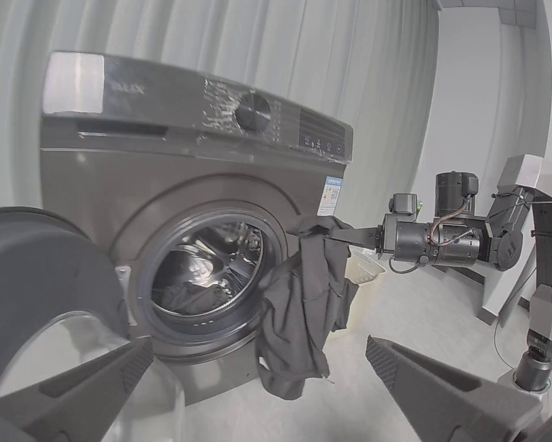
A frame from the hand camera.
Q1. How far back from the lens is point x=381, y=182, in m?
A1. 1.82

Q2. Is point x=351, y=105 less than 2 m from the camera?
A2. Yep.

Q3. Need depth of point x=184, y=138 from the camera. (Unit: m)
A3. 0.29

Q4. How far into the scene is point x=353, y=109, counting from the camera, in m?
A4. 1.31

